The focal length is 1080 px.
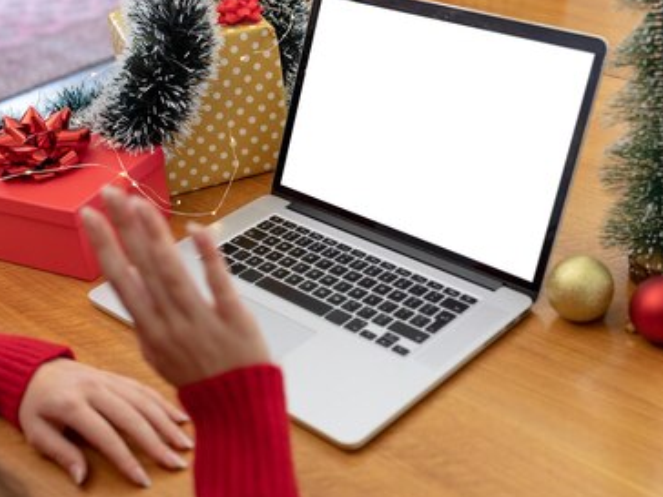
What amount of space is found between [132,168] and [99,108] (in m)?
0.08

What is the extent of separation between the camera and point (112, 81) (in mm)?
1128

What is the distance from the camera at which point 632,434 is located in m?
0.81

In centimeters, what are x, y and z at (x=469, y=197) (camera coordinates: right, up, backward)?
(13, 5, -98)

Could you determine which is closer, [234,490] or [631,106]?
[234,490]

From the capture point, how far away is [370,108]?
1058mm

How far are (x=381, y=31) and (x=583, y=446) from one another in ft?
1.51

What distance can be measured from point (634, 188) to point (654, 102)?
3.0 inches

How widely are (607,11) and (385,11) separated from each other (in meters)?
0.64

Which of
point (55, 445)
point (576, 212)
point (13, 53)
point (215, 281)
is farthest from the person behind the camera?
point (13, 53)

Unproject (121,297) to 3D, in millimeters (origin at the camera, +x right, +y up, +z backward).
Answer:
(-141, -33, -723)

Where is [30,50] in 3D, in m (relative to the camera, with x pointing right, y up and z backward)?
(-0.98, 0.65, -3.54)

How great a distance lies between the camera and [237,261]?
106 centimetres

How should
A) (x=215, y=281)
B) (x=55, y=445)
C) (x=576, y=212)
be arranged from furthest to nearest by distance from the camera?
(x=576, y=212) → (x=55, y=445) → (x=215, y=281)

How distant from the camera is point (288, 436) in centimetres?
75

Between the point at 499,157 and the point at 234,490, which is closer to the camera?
the point at 234,490

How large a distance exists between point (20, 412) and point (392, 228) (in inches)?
15.0

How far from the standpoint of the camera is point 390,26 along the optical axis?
1.05 meters

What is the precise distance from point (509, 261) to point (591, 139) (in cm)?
36

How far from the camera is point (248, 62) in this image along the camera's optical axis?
3.84ft

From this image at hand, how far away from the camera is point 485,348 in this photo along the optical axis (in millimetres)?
919

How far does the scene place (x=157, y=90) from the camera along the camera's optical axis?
110 cm

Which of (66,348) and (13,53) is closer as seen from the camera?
(66,348)
